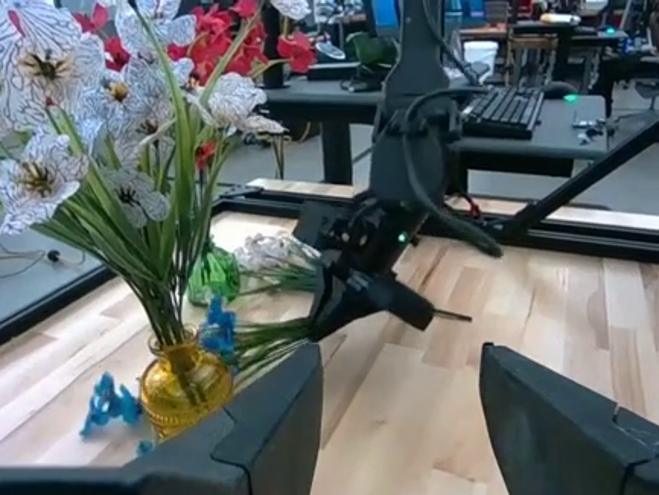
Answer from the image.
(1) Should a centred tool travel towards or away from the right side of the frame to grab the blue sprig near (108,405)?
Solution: Away from
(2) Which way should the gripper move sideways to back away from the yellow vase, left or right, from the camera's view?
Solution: Right
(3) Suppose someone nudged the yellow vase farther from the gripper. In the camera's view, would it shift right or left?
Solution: Left
